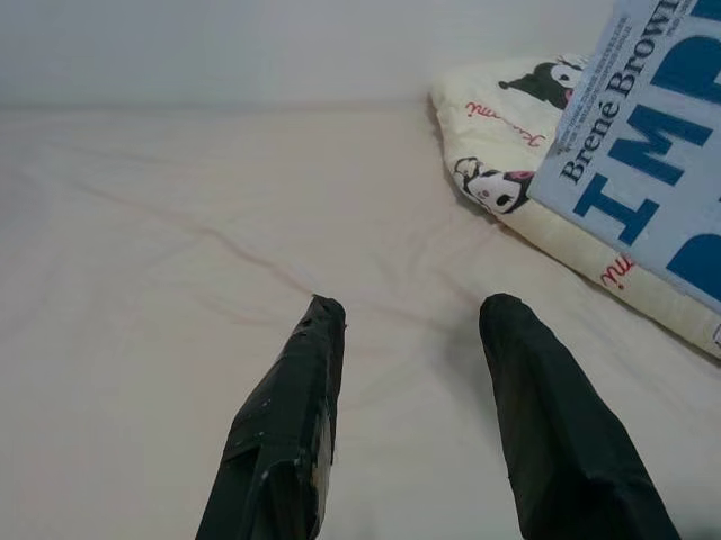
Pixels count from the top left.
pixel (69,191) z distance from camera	779 mm
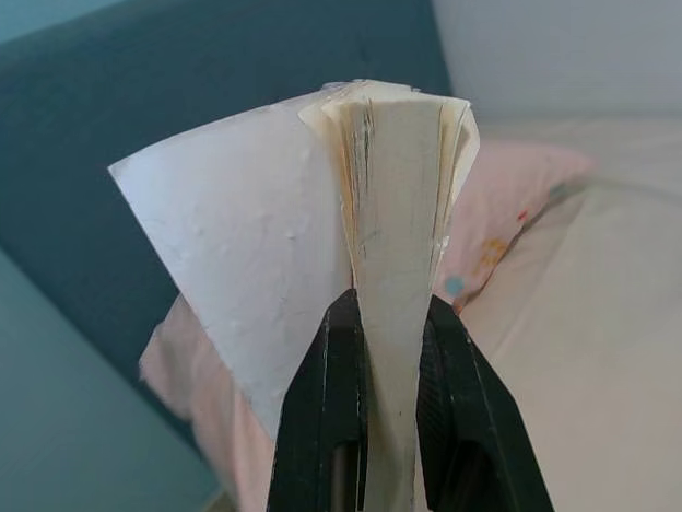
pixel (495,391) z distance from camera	72 mm
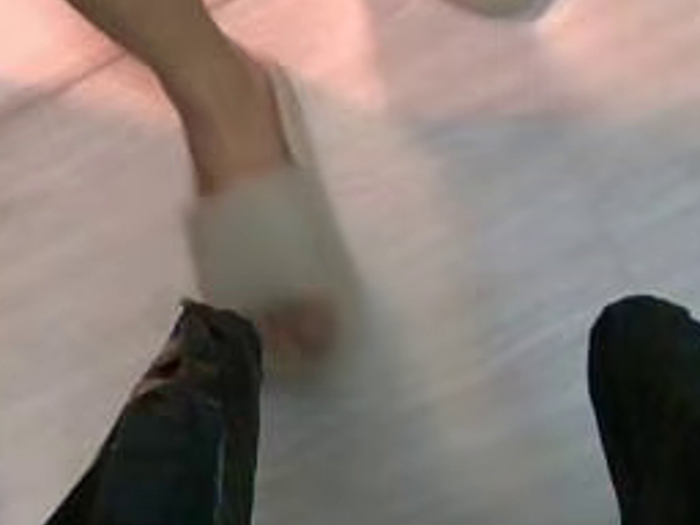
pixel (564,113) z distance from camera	781 mm
